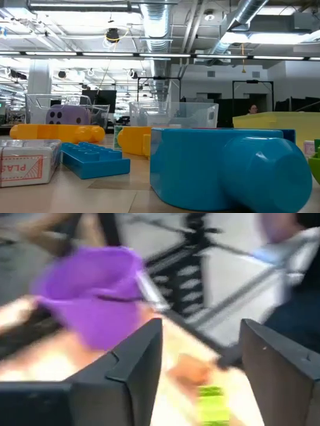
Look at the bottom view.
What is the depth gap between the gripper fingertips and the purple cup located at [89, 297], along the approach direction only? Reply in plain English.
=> Looks like 0.214 meters.
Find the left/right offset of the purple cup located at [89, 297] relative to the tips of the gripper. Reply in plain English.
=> 0.132 meters left to line up with the purple cup located at [89, 297].
